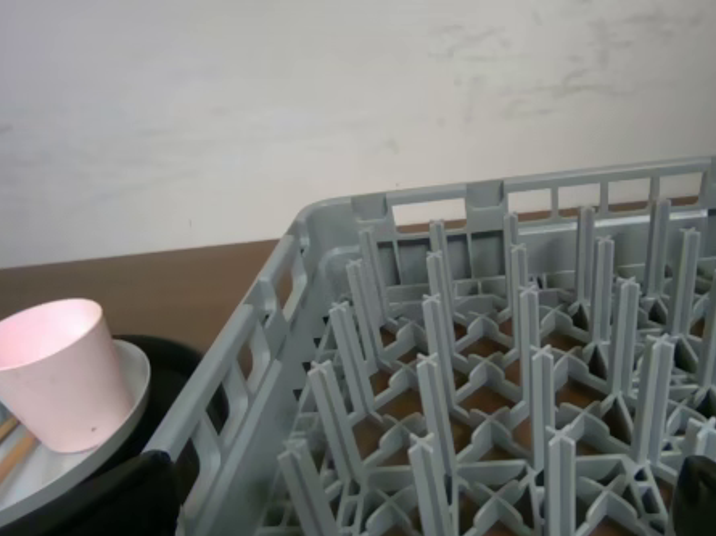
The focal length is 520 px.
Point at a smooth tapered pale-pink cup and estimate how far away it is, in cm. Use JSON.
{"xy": [18, 348], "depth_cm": 33.7}
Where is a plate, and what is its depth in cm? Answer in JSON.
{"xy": [50, 472], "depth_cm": 34.0}
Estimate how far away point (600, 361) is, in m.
0.346
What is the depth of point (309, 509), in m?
0.225
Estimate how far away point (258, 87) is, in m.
0.558
